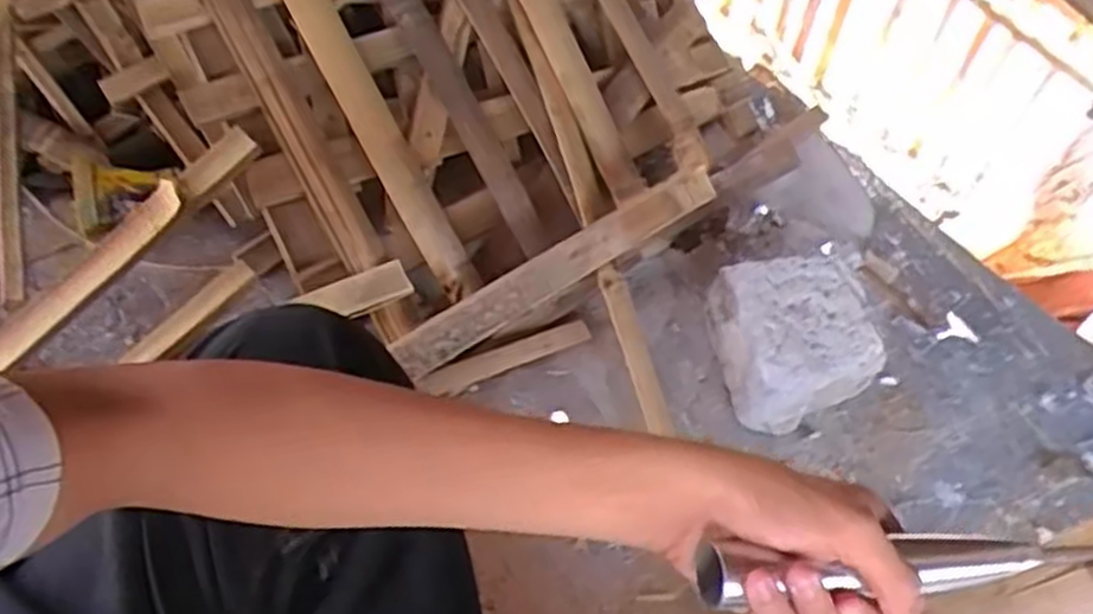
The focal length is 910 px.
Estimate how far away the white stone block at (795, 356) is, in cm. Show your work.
Opposite edges: (739, 262), (794, 431)
Real size ≈ 15.0 cm
Size in pixels = √((794 − 739)² + (431 − 262)²) = 178 px
Depth = focal length × real size / size in pixels = 910 × 15.0 / 178 = 76.7 cm
